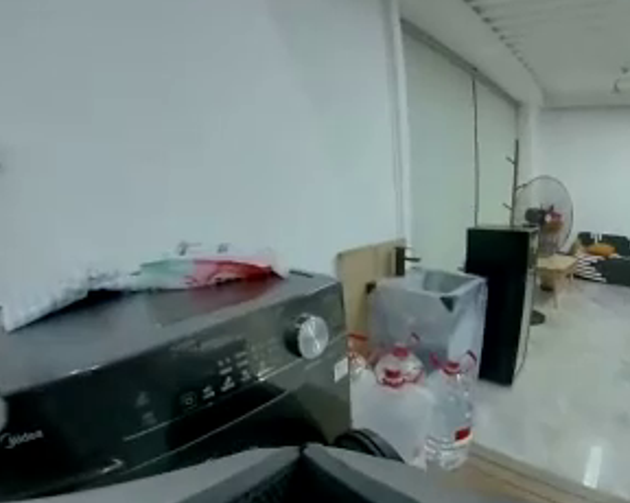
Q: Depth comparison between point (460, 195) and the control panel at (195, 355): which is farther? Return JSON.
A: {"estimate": "point (460, 195)"}
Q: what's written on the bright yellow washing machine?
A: it's dark grey or black, not yellow; it says midea.
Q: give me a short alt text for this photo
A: a dark midea appliance next to clear plastic jugs with red caps in a white-walled room.
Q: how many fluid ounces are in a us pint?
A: 16 fluid ounces
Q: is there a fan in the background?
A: yes, there's a round fan standing toward the back right.
